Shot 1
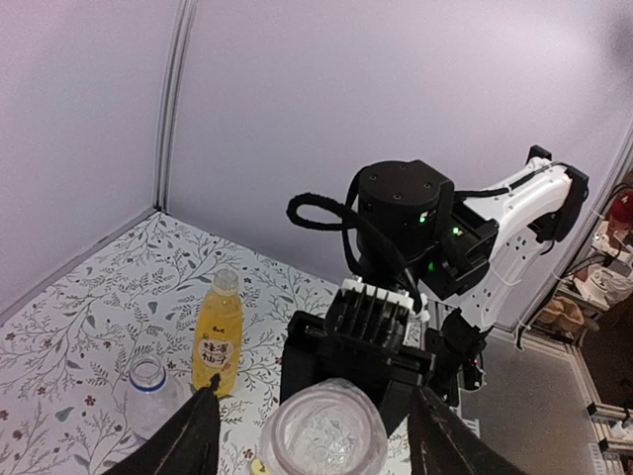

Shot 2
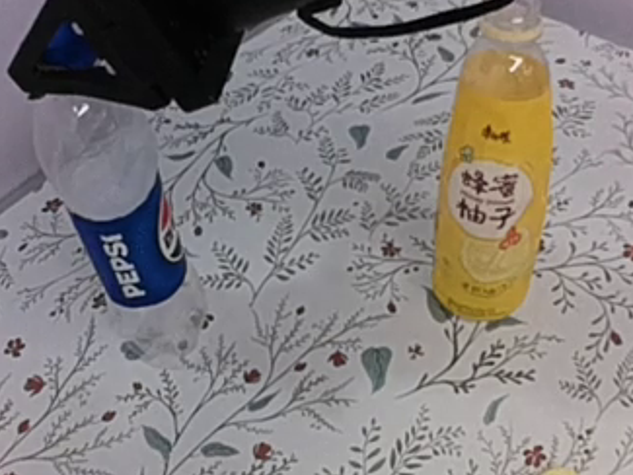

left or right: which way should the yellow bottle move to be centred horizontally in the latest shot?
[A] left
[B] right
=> [A]
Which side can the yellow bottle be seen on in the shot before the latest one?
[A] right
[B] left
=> [B]
